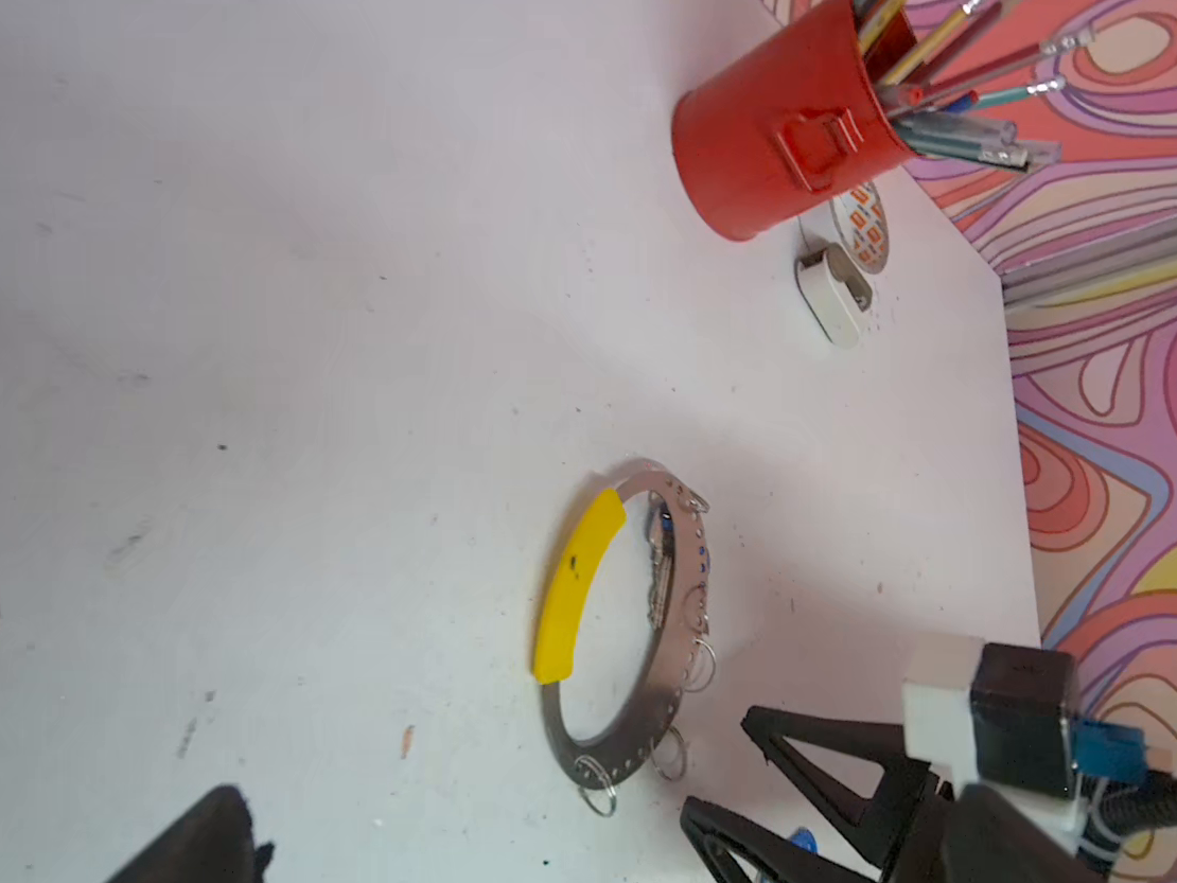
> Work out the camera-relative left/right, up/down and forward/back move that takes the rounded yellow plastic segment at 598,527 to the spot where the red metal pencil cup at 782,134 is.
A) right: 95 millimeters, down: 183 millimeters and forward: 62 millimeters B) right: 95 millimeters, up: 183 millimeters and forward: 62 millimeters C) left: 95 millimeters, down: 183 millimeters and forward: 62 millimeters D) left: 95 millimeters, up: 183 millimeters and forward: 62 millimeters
B
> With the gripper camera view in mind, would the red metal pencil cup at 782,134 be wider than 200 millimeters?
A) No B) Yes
A
